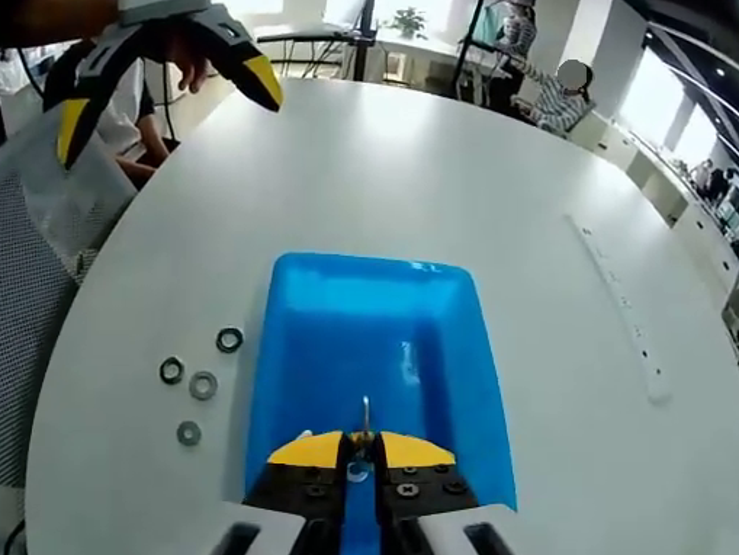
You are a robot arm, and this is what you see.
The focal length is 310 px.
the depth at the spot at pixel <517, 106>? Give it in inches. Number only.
74
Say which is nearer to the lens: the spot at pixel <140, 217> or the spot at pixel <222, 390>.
spot at pixel <222, 390>
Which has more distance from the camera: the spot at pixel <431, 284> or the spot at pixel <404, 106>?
spot at pixel <404, 106>
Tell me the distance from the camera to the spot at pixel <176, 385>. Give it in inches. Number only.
6
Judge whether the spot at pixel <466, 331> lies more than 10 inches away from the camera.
no
